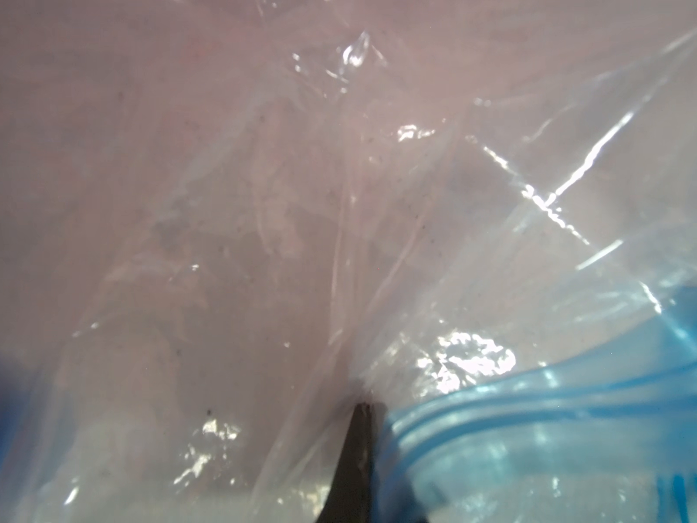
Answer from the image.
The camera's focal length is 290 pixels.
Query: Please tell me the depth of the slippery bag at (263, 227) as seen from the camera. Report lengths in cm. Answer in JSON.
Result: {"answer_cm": 9}
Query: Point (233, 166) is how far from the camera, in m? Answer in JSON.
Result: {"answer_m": 0.08}
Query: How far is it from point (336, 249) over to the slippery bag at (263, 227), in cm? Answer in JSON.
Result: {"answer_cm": 2}
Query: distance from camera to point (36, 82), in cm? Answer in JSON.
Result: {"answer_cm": 8}
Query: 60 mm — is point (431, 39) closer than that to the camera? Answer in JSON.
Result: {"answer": false}
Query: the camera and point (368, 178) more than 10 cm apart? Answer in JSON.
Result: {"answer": false}
